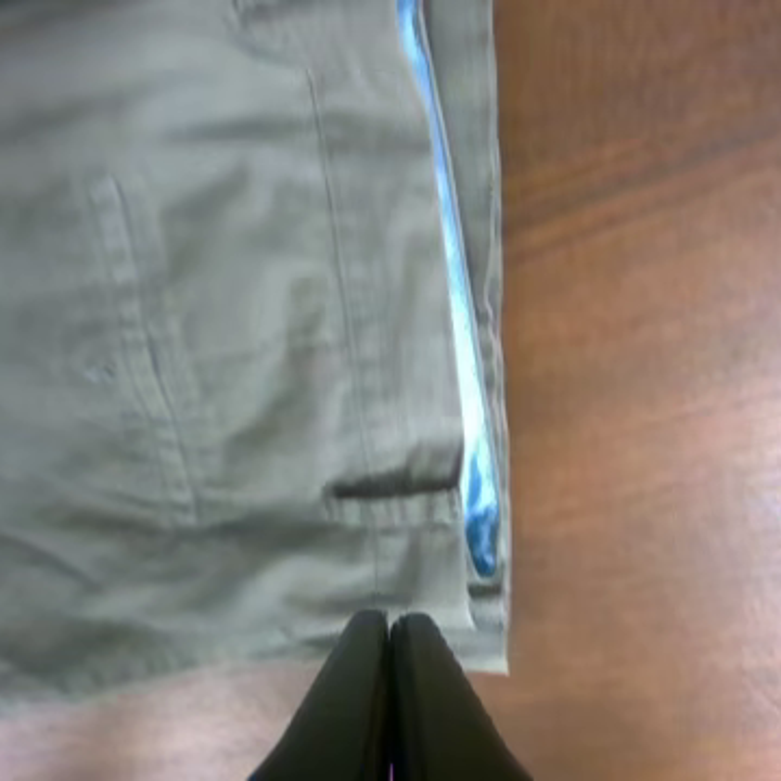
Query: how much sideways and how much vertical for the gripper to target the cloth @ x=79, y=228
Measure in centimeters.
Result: left by 12.0, up by 1.5
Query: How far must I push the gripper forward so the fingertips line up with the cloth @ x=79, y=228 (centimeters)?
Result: 19.8
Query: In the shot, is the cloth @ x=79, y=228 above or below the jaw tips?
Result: above
